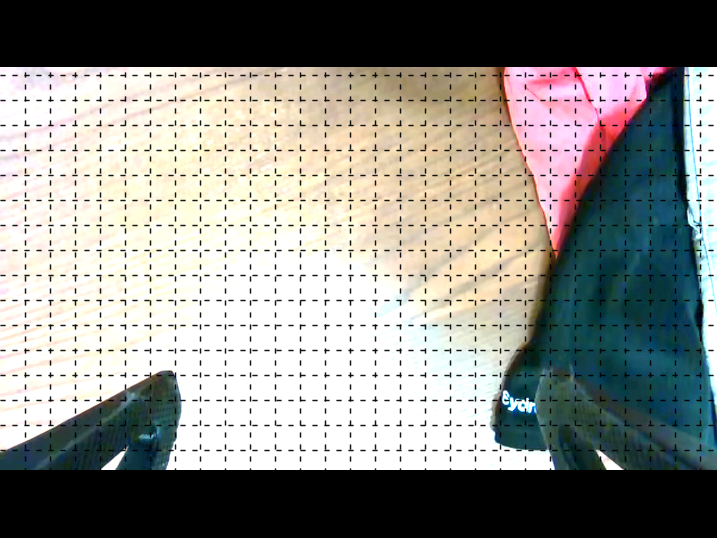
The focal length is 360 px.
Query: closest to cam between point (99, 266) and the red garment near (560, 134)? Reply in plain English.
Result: In the depth comparison of point (99, 266) and the red garment near (560, 134), the closer one is the red garment near (560, 134).
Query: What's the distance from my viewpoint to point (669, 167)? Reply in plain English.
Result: Point (669, 167) has a depth from the camera of 21.3 cm.
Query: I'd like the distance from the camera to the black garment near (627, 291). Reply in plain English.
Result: The distance from the camera to the black garment near (627, 291) comes out to 22.8 cm.
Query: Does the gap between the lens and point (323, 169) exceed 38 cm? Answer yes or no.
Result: No
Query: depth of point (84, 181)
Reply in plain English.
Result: From where the picture was taken, point (84, 181) is about 24.9 cm away.
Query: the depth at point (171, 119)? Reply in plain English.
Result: In camera coordinates, point (171, 119) has a depth of 24.1 cm.
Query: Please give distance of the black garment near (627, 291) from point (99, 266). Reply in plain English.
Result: The black garment near (627, 291) and point (99, 266) sit about 35.8 cm from each other.
